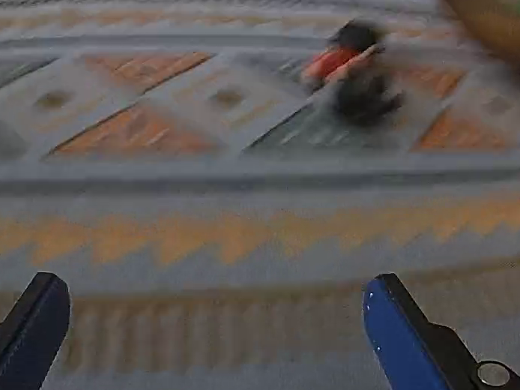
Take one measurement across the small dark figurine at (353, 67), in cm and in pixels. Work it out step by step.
True size ≈ 5.8 cm
Endpoints: (330, 43), (394, 110)
Size in the image = √((394 − 330)² + (110 − 43)²) = 93 px
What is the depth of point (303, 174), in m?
0.222
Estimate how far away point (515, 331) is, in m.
0.163
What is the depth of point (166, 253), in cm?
18.5
